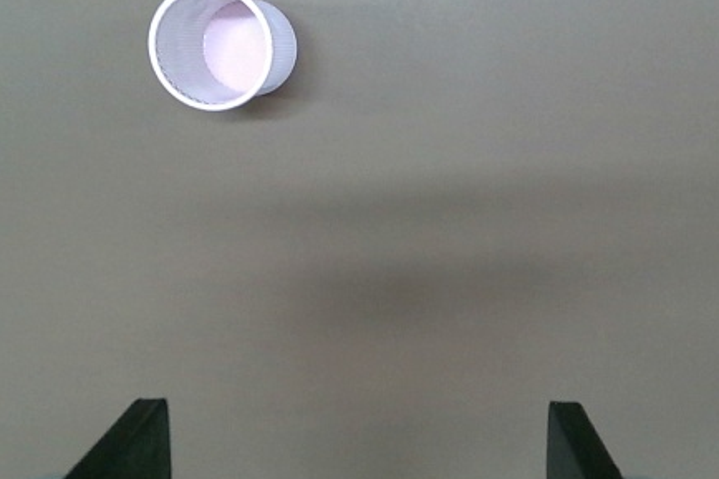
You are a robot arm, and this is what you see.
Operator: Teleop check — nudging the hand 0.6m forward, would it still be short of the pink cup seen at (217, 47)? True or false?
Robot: False.
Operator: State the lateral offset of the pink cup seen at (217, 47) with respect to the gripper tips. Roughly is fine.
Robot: Maybe 0.14m to the left.
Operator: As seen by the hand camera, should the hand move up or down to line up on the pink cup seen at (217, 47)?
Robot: Shift up, then it points at the pink cup seen at (217, 47).
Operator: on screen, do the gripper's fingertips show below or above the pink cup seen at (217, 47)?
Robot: The gripper's fingertips appear below the pink cup seen at (217, 47) in the image.
